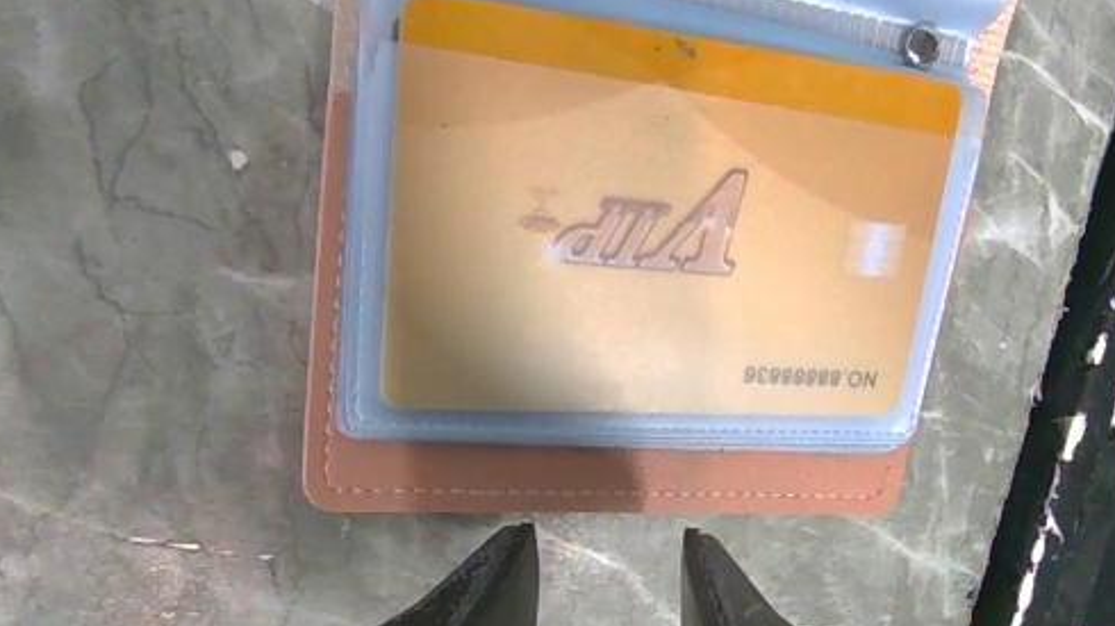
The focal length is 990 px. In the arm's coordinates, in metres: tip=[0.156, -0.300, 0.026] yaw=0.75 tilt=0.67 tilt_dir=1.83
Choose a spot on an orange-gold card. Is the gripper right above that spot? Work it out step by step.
Orange-gold card: pixel (665, 235)
Where the gripper would land: (585, 522)
Gap right in the picture ≈ 0.010 m
Gap up in the picture ≈ 0.046 m
Picture right, in the arm's axes = (cos(yaw), sin(yaw)) = (cos(0.75), sin(0.75)) = (0.732, 0.682)
Picture up, in the arm's axes = (-sin(yaw), cos(yaw)) = (-0.682, 0.732)
Move = gap right × picture right + gap up × picture up = 0.010 × (0.732, 0.682) + 0.046 × (-0.682, 0.732) = (-0.024, 0.040) m
New position = tip + move = (0.156, -0.300) + (-0.024, 0.040) = (0.132, -0.260) m
Length of the move = √((-0.024)² + 0.040²) = 0.047 m
Lined up (within 0.02 m)? 0.047 ≥ 0.02, so no
